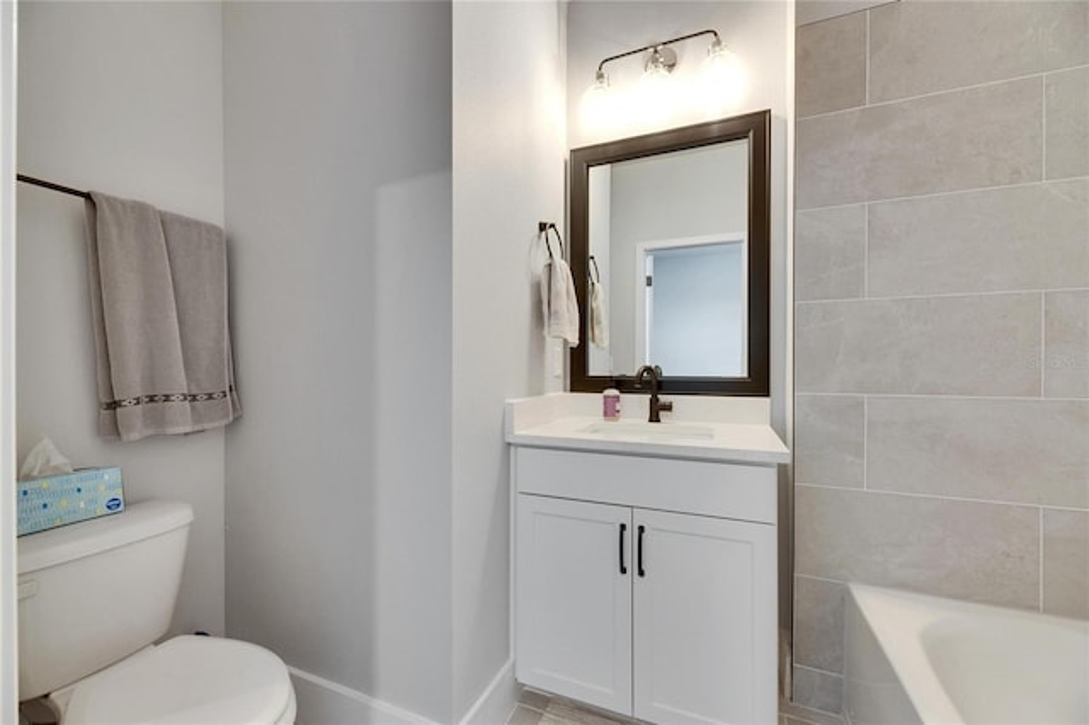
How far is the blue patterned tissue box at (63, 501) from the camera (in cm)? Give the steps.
Edge pixels: (16, 510), (124, 489)
Real size ≈ 25.3 cm
Size in the image = sqrt((124 - 16)^2 + (510 - 489)^2) = 110 px
Focal length ≈ 460 px
Depth = focal length * real size / size in the image = 460 * 25.3 / 110 = 105.8 cm
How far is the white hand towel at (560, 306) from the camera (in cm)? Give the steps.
Edge pixels: (555, 255), (567, 344)
Real size ≈ 32.4 cm
Size in the image = sqrt((567 - 555)^2 + (344 - 255)^2) = 90 px
Depth = focal length * real size / size in the image = 460 * 32.4 / 90 = 165.6 cm
